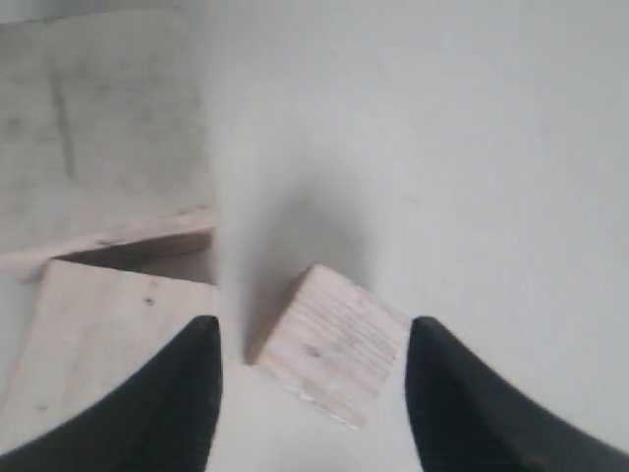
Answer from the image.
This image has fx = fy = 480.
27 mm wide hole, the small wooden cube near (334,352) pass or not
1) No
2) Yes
1
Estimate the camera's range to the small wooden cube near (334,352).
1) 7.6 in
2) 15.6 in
1
